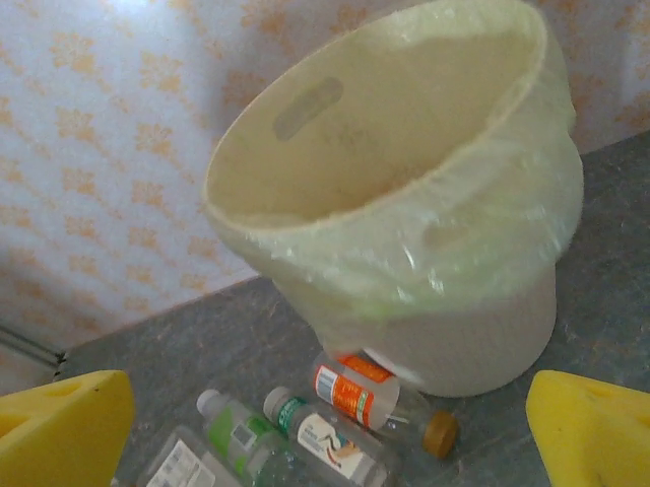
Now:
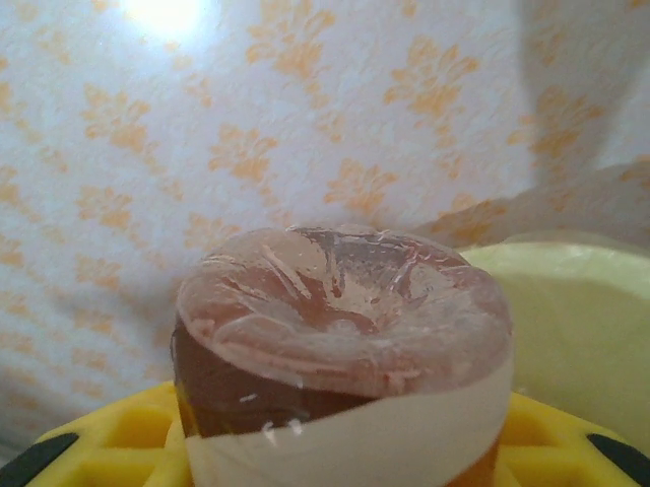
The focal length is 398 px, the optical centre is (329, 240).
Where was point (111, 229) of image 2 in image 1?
[81, 76]
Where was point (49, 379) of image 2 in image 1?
[49, 258]
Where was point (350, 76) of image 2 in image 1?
out of view
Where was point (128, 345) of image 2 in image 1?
[110, 206]
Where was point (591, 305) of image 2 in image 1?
[432, 61]
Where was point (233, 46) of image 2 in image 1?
out of view
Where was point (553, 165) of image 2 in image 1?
out of view
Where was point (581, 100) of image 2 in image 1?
out of view
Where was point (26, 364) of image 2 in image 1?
[28, 242]
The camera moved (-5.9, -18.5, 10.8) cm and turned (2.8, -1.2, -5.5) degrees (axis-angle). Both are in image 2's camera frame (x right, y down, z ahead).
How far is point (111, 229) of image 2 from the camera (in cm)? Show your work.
Match in image 1: (81, 76)
Lens distortion: small
With the camera's turn undone = (81, 76) rotated by (-2.8, 1.2, 5.5) degrees = (112, 78)
Disparity in y = 78 − 229 = -151 px
Pixels from centre = 78 − 240 = -162 px
Depth = (focal length × move down − pixels from centre × move ahead) / disparity = (398 × (-18.5) − (-162) × 10.8) / (-151) = (-7363 − (-1749.6)) / (-151) = -5613.4 / (-151) = 37.2 cm
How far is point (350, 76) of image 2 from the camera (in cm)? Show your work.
Match in image 1: out of view, so can't triangulate
Depth by eye ≈ 25.7 cm
